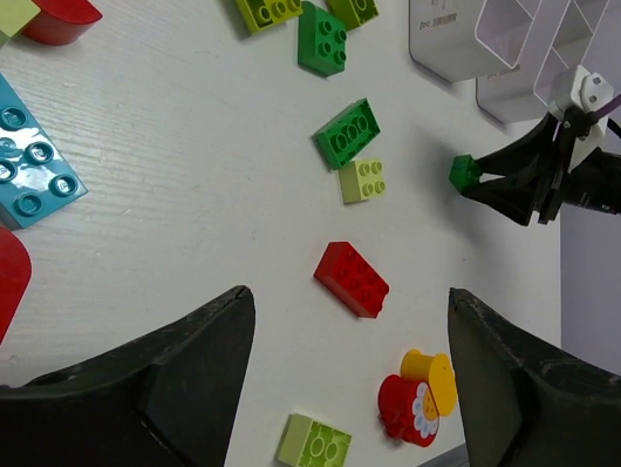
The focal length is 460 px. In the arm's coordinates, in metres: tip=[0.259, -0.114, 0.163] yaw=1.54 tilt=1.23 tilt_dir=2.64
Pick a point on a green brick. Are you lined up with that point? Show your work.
Green brick: pixel (313, 446)
Spot straight below the gripper: (131, 296)
Offset right in the picture ~ 0.124 m
Offset up in the picture ~ -0.102 m
Picture right, in the arm's axes = (cos(yaw), sin(yaw)) = (cos(1.54), sin(1.54)) = (0.031, 1.000)
Picture up, in the arm's axes = (-sin(yaw), cos(yaw)) = (-1.000, 0.031)
Move = offset right * picture right + offset up * picture up = 0.124 * (0.031, 1.000) + (-0.102) * (-1.000, 0.031) = (0.106, 0.121) m
New position = tip + move = (0.259, -0.114) + (0.106, 0.121) = (0.365, 0.007) m
Length of the move = sqrt(0.106**2 + 0.121**2) = 0.161 m
Lined up (within 0.02 m)? 0.161 >= 0.02, so no
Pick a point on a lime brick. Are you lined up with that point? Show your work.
Lime brick: pixel (266, 0)
Spot straight below the gripper: (131, 296)
Offset right in the picture ~ 0.061 m
Offset up in the picture ~ 0.190 m
Picture right, in the arm's axes = (cos(yaw), sin(yaw)) = (cos(1.54), sin(1.54)) = (0.031, 1.000)
Picture up, in the arm's axes = (-sin(yaw), cos(yaw)) = (-1.000, 0.031)
Move = offset right * picture right + offset up * picture up = 0.061 * (0.031, 1.000) + 0.190 * (-1.000, 0.031) = (-0.188, 0.067) m
New position = tip + move = (0.259, -0.114) + (-0.188, 0.067) = (0.071, -0.047) m
Length of the move = sqrt((-0.188)**2 + 0.067**2) = 0.200 m
Lined up (within 0.02 m)? 0.200 >= 0.02, so no
